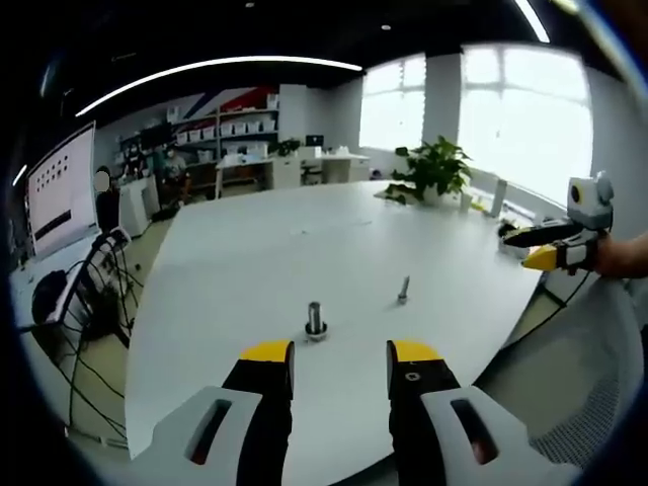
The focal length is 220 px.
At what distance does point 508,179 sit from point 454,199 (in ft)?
4.623

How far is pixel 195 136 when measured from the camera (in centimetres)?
380.1

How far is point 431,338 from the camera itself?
322mm

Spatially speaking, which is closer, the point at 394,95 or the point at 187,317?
the point at 187,317

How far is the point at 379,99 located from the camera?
132.09 inches

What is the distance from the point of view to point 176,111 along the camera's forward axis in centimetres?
330.6

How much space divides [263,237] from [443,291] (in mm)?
519

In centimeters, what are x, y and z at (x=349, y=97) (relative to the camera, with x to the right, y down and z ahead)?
(27.9, -340.4, 403.7)

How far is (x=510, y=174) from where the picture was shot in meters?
1.723

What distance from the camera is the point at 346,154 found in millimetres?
3330

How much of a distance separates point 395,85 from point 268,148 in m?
2.499

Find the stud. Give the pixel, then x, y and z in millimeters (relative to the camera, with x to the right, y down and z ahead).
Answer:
(403, 291), at (128, 86, 399)

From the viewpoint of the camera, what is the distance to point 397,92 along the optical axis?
9.634 feet

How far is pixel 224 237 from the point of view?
0.621m

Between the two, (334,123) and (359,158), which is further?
(334,123)

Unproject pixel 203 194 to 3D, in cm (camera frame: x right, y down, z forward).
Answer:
(-295.4, -114.4, 394.8)

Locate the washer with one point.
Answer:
[316, 332]

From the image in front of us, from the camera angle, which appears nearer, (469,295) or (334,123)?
(469,295)

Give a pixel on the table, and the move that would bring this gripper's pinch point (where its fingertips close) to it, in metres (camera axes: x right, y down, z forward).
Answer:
(253, 243), offset (-0.243, -0.061, 0.472)

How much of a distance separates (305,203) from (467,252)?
692mm
